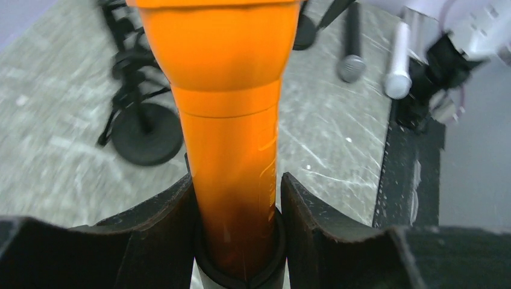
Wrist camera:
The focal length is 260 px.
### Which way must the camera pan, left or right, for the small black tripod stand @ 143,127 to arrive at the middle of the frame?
Left.

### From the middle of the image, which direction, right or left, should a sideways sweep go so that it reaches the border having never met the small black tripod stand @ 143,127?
Right.

